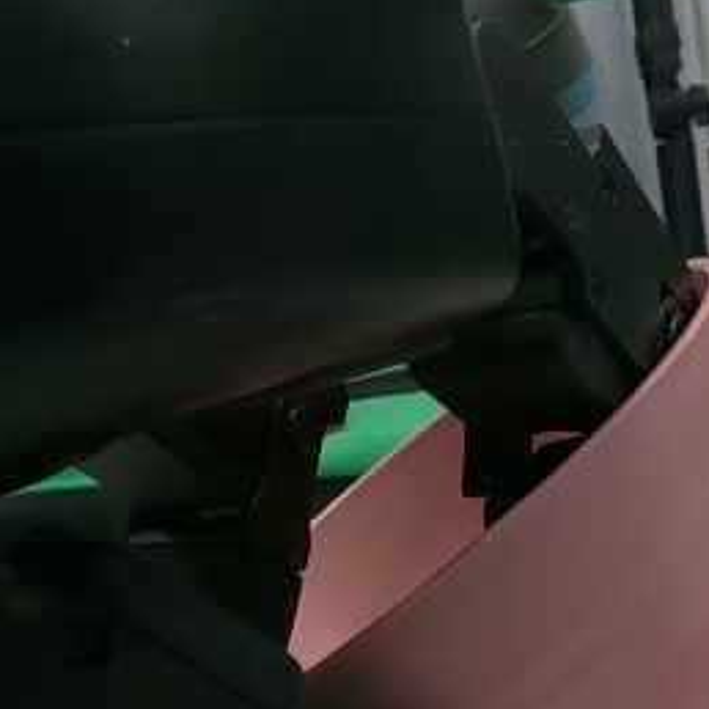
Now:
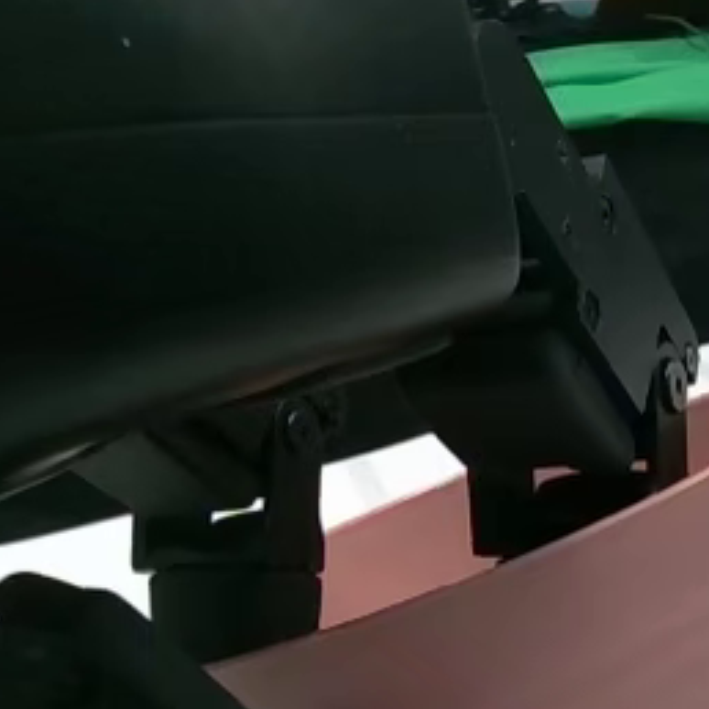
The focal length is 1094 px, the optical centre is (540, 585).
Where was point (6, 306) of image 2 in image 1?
on the gripper
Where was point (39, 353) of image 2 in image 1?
on the gripper
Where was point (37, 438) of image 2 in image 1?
on the gripper
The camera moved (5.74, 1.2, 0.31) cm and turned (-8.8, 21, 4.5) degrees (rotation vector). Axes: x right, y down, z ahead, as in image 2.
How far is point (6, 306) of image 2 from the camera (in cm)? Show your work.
Match in image 1: it moves with the camera, so can't triangulate
Depth ~ 6.1 cm
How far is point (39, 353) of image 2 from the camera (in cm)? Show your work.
Match in image 1: it moves with the camera, so can't triangulate
Depth ~ 6.3 cm
